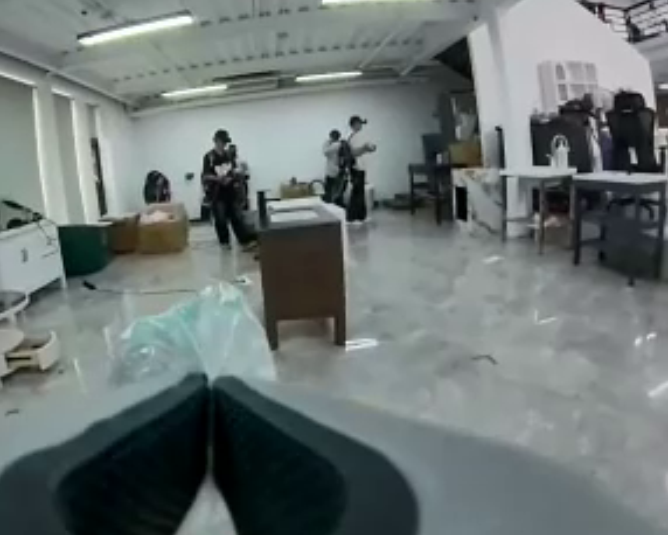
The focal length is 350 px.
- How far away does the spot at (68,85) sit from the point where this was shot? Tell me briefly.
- Roughly 3.50 meters.
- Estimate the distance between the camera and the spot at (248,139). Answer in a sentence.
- I'd estimate 5.02 meters.
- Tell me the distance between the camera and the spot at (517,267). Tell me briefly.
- 3.37 meters or so.
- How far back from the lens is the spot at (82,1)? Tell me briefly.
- About 2.09 meters from the camera.
